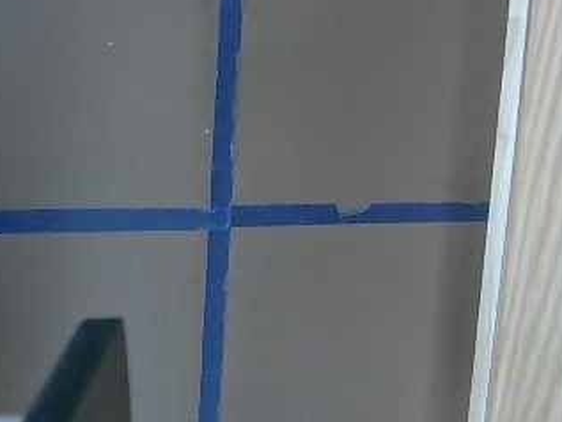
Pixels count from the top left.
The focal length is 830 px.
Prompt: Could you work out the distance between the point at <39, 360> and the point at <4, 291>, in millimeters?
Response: About 34 millimeters

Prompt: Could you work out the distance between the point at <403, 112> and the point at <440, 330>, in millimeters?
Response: About 111 millimeters

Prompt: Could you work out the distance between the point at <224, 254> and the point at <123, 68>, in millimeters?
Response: About 91 millimeters

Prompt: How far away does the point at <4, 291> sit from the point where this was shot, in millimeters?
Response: About 342 millimeters

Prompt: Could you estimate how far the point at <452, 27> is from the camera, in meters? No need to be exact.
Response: About 0.36 meters

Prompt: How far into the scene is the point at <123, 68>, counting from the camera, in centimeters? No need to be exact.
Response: About 33 centimeters

